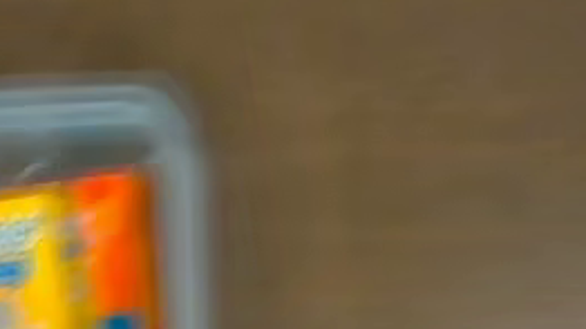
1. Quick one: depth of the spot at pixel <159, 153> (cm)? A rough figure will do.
38 cm.
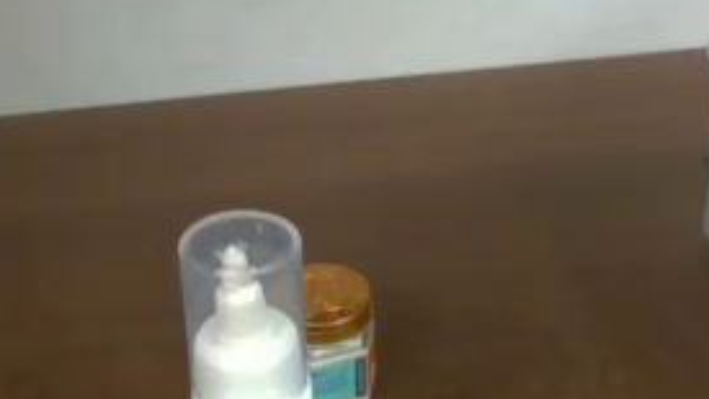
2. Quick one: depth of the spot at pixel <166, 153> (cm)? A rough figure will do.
55 cm.
